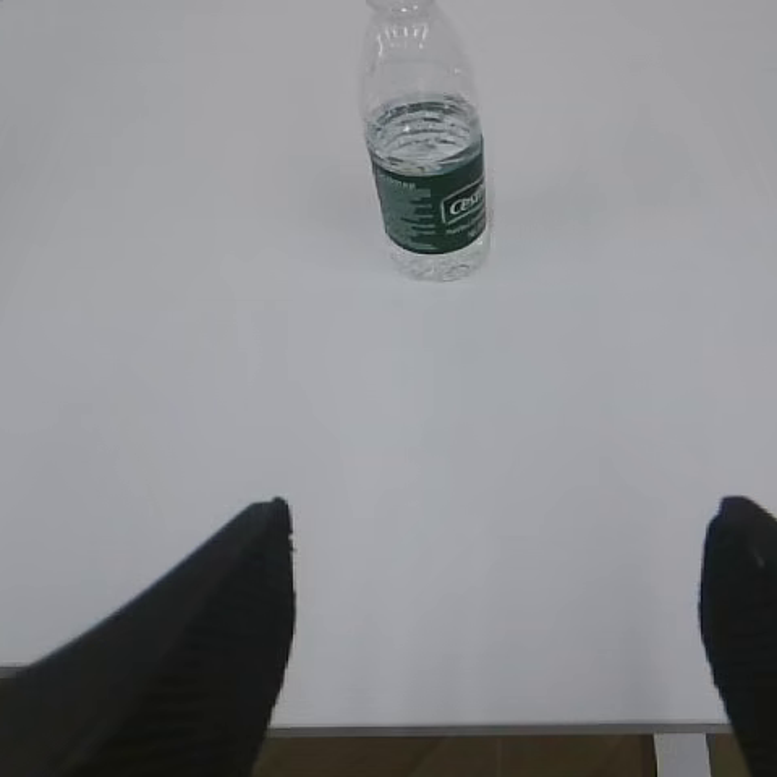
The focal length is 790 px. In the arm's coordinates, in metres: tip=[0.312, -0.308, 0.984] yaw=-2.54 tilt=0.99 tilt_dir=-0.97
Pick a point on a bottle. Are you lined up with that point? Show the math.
Bottle: at (428, 149)
Spot straight below the gripper: (480, 736)
Error right in the image ≈ -0.024 m
Error up in the image ≈ 0.252 m
Image right, in the arm's axes = (cos(yaw), sin(yaw)) = (cos(-2.54), sin(-2.54)) = (-0.824, -0.566)
Image up, in the arm's axes = (-sin(yaw), cos(yaw)) = (0.566, -0.824)
Move = error right × image right + error up × image up = -0.024 × (-0.824, -0.566) + 0.252 × (0.566, -0.824) = (0.162, -0.194) m
Goal = tip + move = (0.312, -0.308) + (0.162, -0.194) = (0.474, -0.502) m
Length of the move = √(0.162² + (-0.194)²) = 0.253 m
Lined up (within 0.02 m)? 0.253 ≥ 0.02, so no
